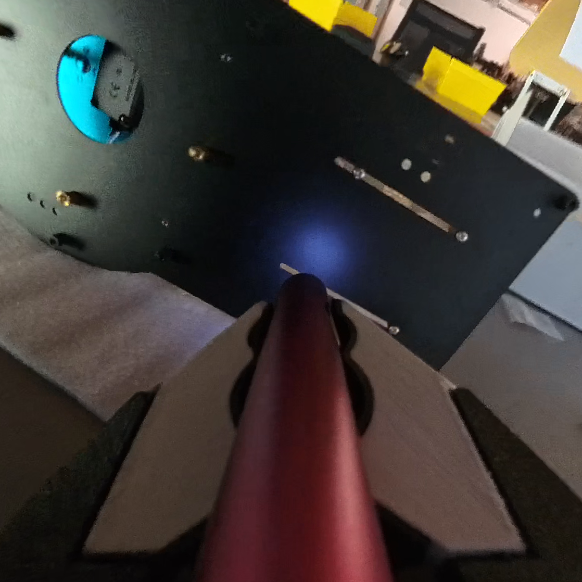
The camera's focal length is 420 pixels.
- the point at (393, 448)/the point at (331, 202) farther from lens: The point at (331, 202)
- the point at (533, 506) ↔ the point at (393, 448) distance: 24 millimetres
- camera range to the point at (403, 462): 72 millimetres
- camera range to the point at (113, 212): 219 millimetres
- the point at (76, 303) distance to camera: 202 millimetres
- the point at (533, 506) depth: 62 millimetres
